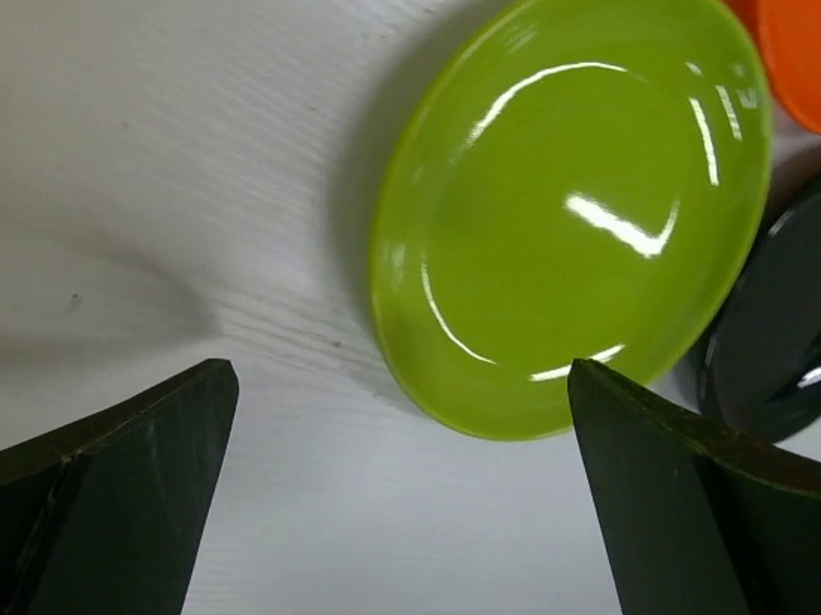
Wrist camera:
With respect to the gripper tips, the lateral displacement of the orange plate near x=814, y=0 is 13.9 cm to the right.
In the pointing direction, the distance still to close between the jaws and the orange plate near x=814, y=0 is 12.1 cm.
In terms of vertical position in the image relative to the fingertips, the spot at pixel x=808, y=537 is further down.
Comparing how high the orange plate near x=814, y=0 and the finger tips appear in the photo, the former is higher.
